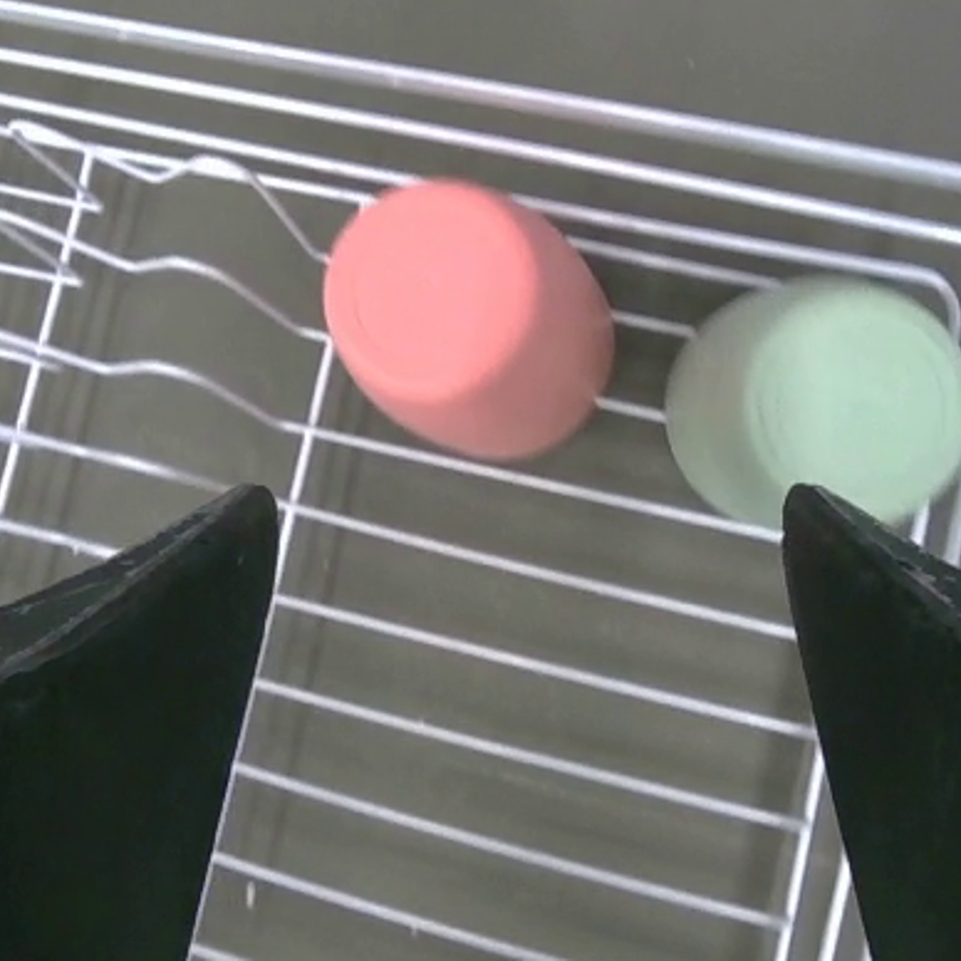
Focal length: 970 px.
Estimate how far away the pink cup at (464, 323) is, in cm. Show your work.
Actual size ≈ 6.2 cm
Opposite edges: (379, 409), (558, 230)
Size in the image = √((558 - 379)² + (409 - 230)²) = 253 px
Depth = focal length · actual size / size in the image = 970 · 6.2 / 253 = 23.8 cm
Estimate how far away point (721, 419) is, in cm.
23.2
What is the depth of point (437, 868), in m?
0.338
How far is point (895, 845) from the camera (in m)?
0.103
